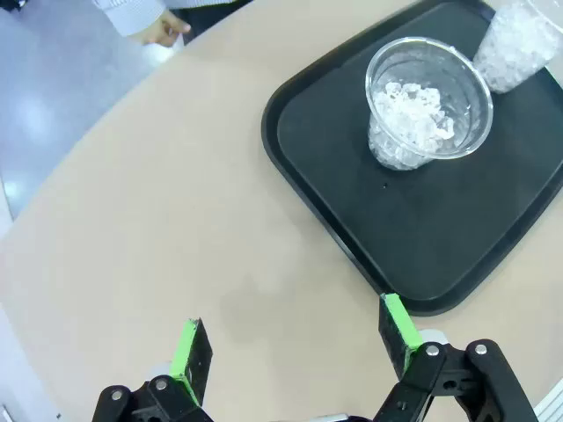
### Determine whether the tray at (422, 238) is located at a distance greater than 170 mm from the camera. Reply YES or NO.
YES

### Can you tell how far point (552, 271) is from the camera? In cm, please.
27.0 cm or so.

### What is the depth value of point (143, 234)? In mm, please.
It's 317 mm away.

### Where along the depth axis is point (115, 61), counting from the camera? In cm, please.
136.4 cm from the camera.

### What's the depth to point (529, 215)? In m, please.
Approximately 0.275 m.

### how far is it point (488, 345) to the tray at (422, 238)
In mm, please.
Somewhere around 210 mm.

